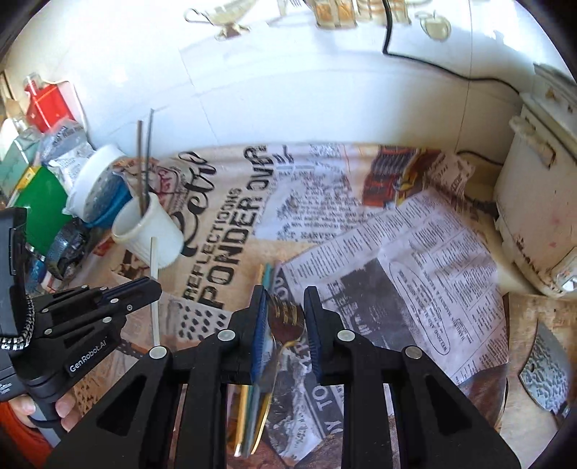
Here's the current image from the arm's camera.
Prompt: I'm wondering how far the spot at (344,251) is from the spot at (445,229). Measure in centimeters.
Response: Approximately 15.8 centimeters.

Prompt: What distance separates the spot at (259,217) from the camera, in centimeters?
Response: Around 33.9 centimeters.

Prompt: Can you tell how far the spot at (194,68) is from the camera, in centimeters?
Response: It's roughly 26.4 centimeters from the lens.

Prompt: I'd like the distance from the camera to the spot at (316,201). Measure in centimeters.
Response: It's about 33.4 centimeters away.

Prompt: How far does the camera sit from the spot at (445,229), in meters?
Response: 0.256 meters.

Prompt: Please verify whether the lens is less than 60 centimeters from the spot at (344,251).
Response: yes

